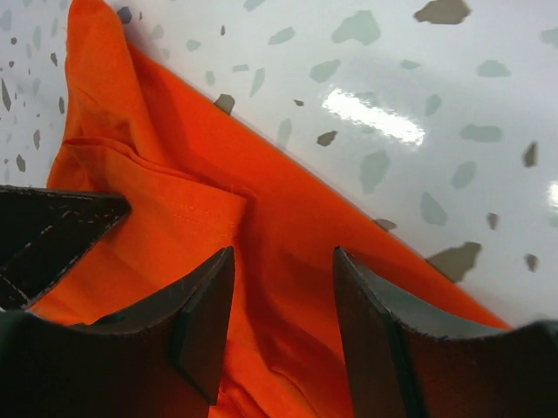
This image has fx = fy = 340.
**Question:** In the direction the gripper is pointing, how far off is the orange cloth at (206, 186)? In m, please.
**Answer:** 0.041 m

**Question:** If I wanted my jaws lined up with the orange cloth, how far would I slide sideways? In m, please.
**Answer:** 0.039 m left

